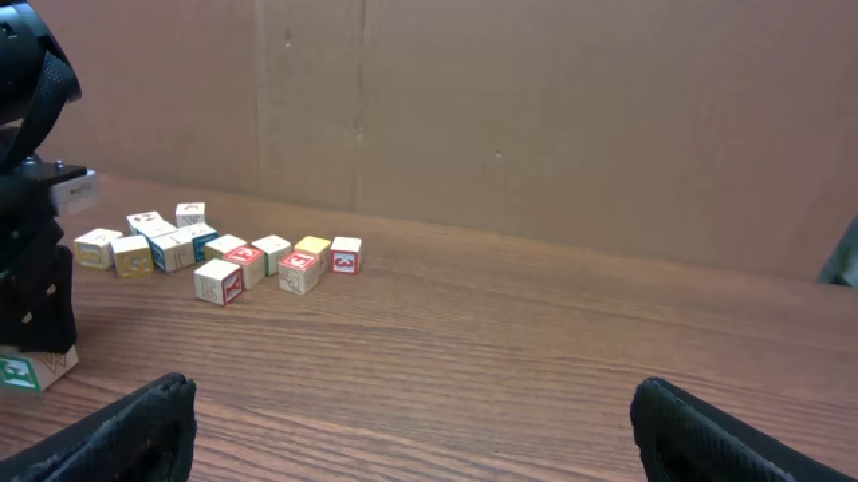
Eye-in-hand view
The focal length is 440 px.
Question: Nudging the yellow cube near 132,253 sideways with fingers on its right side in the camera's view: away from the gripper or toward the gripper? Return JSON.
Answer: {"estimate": "away from the gripper"}

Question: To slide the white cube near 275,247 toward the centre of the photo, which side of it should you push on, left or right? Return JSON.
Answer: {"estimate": "left"}

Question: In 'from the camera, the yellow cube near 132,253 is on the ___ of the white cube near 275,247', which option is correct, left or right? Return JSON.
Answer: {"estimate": "left"}

